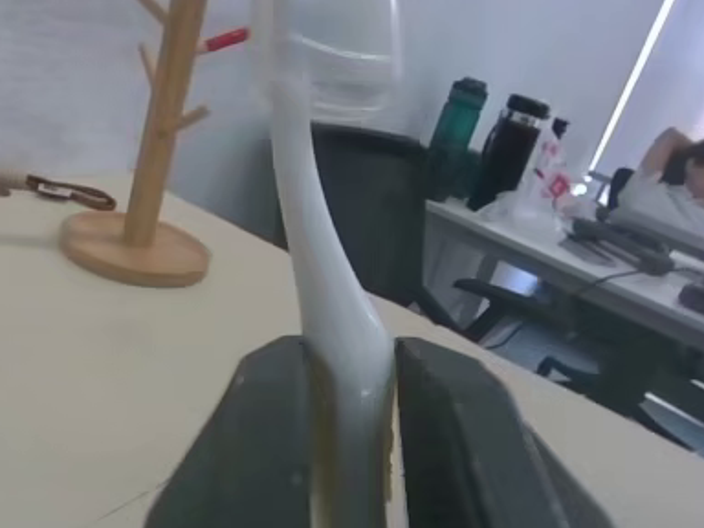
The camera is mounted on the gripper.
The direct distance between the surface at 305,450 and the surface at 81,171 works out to 72 centimetres.
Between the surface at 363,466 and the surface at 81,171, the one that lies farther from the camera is the surface at 81,171.
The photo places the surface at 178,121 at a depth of 56 centimetres.
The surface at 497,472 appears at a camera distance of 7 centimetres.
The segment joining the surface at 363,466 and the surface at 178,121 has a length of 51 centimetres.
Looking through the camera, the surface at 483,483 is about 7 centimetres away.
